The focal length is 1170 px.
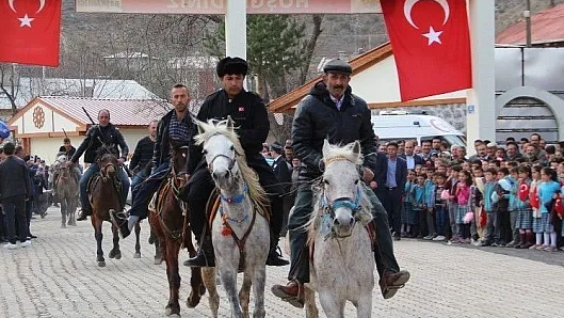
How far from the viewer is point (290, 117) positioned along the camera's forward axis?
5365 centimetres

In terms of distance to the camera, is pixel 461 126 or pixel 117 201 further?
pixel 461 126

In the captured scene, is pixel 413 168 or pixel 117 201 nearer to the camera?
pixel 117 201

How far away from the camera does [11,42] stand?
91.7 ft

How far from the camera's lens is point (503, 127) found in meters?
33.3

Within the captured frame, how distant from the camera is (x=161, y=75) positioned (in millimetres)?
65597

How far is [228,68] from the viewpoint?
11707 millimetres

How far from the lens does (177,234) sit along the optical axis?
13533mm

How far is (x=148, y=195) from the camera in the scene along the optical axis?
15586mm

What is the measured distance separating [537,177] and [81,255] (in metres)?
9.09

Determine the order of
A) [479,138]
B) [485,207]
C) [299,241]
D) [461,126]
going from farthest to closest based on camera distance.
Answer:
[461,126] → [479,138] → [485,207] → [299,241]

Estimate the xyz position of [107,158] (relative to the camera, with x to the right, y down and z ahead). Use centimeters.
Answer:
(-305, -1, 2042)

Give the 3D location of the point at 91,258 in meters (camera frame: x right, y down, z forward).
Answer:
(-3.66, 1.91, 22.50)

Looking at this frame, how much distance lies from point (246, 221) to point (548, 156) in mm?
14455

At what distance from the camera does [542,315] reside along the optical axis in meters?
13.4

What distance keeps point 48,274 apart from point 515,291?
26.1 ft

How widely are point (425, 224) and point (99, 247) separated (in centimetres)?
891

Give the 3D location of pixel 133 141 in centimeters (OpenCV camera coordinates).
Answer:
(-950, -113, 7511)

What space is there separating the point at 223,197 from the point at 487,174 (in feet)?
45.3

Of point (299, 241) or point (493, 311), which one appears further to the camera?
point (493, 311)

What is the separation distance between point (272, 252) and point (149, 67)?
60.2 m

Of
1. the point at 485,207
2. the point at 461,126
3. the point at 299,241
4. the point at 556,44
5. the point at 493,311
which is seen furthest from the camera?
the point at 556,44

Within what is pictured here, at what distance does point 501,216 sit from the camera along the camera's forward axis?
77.4 ft
